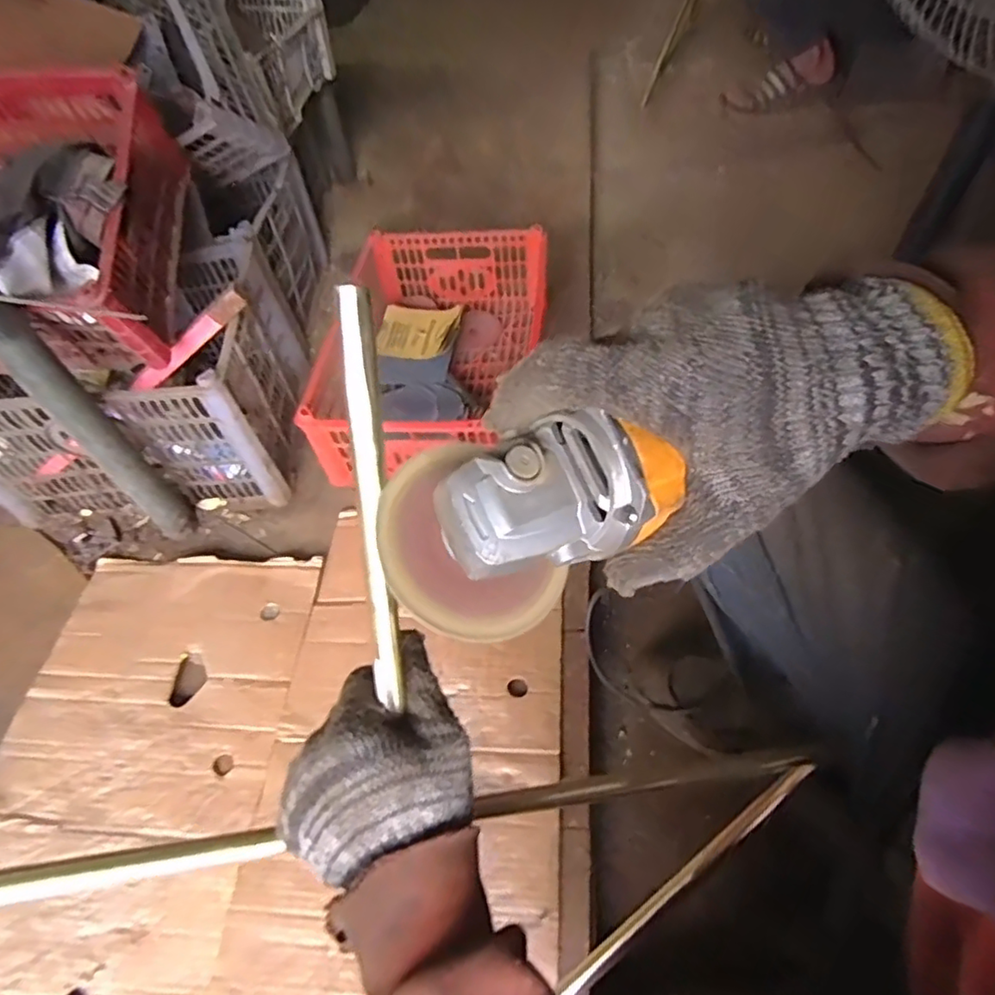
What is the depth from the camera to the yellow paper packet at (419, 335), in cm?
107.8
